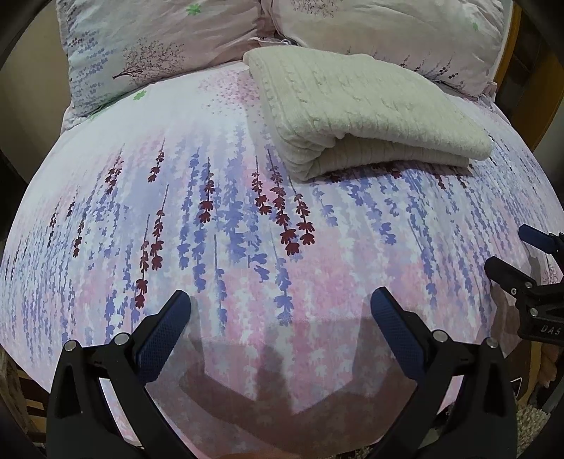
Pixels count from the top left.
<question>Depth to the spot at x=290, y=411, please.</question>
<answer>From the lens, the spot at x=290, y=411 is about 8.2 centimetres away.</answer>
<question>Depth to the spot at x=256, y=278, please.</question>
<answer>From the lens, the spot at x=256, y=278 is about 11.5 centimetres away.</answer>
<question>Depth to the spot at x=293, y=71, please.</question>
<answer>From the lens, the spot at x=293, y=71 is about 14.9 centimetres away.</answer>
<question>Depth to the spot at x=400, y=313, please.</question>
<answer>From the lens, the spot at x=400, y=313 is about 8.1 centimetres away.</answer>
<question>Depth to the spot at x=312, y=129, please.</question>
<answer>From the lens, the spot at x=312, y=129 is about 12.1 centimetres away.</answer>
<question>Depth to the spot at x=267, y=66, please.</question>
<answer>From the lens, the spot at x=267, y=66 is about 15.7 centimetres away.</answer>
